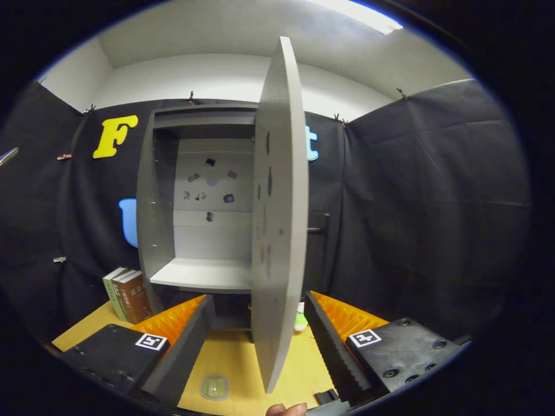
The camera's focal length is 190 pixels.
For this image, determine the depth of the pale bare shelf.
Around 58.1 cm
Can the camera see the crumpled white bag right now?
Nope
I need to know if the spot at pixel 346,203 is closer than 180 cm to the camera.
Yep
